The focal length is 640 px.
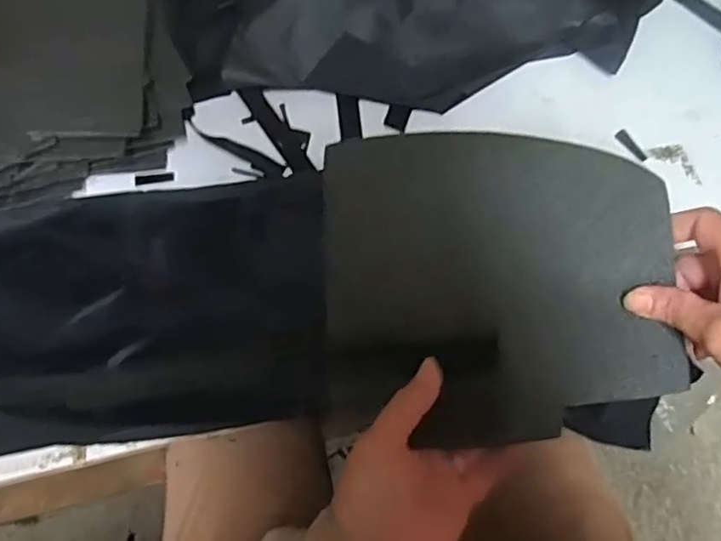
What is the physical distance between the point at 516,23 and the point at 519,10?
1.2 centimetres

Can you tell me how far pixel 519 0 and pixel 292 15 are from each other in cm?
20.2

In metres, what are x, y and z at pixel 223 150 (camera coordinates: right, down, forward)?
(-0.119, -0.104, 0.561)

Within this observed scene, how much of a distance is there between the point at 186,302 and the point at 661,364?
34.3 centimetres

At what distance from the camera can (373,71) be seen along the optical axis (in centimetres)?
57.2

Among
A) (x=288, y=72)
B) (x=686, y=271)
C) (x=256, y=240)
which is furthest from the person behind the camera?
(x=288, y=72)

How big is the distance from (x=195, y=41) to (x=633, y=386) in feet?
1.471

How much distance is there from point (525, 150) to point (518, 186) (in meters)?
0.023

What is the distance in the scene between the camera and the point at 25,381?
1.572 feet

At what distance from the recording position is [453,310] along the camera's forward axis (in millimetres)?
402

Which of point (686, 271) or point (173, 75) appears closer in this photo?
point (686, 271)

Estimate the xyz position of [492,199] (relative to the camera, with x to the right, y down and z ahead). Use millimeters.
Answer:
(83, -45, 400)

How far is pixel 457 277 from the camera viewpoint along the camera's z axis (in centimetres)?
40.4

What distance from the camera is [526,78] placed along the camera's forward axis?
57.7cm

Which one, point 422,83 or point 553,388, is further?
point 422,83

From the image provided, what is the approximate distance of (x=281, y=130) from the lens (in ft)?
1.862

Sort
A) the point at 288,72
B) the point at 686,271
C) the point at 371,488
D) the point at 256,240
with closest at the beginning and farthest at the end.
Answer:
the point at 371,488, the point at 686,271, the point at 256,240, the point at 288,72

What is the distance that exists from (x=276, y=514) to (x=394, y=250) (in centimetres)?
24.4

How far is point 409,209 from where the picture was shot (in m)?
0.413

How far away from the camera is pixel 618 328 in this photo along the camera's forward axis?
0.385 m

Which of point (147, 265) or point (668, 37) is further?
point (668, 37)

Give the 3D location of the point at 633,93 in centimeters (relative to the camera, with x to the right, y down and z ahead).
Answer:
(24.5, -15.9, 56.8)

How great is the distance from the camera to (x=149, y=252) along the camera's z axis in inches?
20.63
